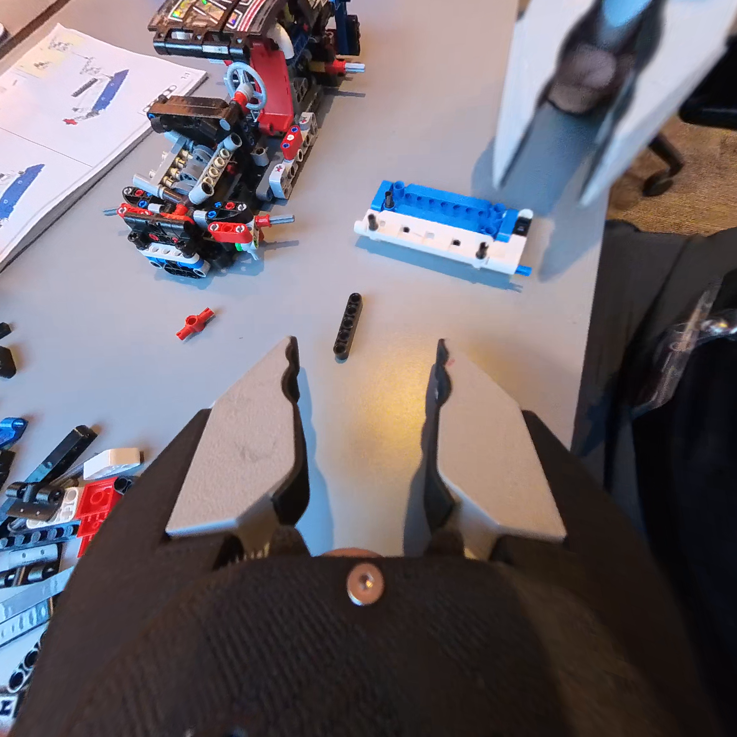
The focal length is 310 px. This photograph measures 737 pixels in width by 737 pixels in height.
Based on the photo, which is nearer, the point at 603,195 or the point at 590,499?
the point at 590,499

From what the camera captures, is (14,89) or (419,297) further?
(14,89)

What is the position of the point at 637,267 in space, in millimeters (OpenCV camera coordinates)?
(237, -89, 273)

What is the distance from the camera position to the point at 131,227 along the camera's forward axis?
180 millimetres

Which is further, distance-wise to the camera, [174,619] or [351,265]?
[351,265]

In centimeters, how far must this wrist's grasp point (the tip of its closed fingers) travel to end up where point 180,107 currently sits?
17.5

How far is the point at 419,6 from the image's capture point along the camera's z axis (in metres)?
0.29

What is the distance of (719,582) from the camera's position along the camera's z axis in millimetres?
148

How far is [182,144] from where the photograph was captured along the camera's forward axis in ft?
0.63

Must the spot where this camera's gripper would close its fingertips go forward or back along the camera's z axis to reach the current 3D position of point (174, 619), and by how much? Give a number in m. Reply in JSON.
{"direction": "back", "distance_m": 0.106}

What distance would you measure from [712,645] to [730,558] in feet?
0.17

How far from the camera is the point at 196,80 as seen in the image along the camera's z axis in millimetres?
271

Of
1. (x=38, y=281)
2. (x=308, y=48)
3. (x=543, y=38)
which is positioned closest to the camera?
(x=543, y=38)

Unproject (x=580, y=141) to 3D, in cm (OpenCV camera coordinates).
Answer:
(14.7, -15.7, 21.4)

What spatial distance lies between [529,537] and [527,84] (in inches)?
7.02

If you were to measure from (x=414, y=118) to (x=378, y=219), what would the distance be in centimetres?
11.3

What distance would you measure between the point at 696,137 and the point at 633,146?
1563mm

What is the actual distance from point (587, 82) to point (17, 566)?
1.318ft

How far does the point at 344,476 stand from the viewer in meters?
0.15

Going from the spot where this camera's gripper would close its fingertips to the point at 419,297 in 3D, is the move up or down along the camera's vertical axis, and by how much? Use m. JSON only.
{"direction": "up", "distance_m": 0.027}

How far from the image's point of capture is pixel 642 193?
101.1 centimetres

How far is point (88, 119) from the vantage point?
0.868 feet

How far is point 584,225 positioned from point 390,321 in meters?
0.14

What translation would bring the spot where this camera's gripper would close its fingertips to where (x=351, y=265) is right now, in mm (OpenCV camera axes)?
(-10, -50, 42)

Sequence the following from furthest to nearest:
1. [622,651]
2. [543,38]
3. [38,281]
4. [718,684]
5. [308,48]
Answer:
1. [308,48]
2. [38,281]
3. [718,684]
4. [543,38]
5. [622,651]

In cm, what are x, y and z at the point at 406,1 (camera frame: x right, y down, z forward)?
(3.6, -34.8, 29.3)

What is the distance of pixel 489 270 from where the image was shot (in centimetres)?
18.5
